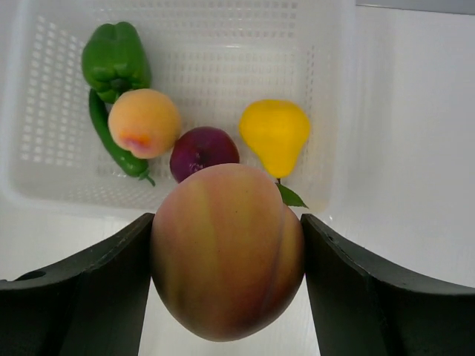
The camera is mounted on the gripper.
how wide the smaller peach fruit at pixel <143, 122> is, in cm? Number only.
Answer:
7.5
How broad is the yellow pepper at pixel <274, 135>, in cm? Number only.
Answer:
6.9
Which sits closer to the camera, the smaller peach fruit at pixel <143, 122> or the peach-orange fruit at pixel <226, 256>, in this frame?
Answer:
peach-orange fruit
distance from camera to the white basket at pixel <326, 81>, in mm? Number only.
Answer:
298
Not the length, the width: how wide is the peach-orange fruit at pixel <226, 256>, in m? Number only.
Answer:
0.063
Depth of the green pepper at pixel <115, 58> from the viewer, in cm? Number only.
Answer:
32.2
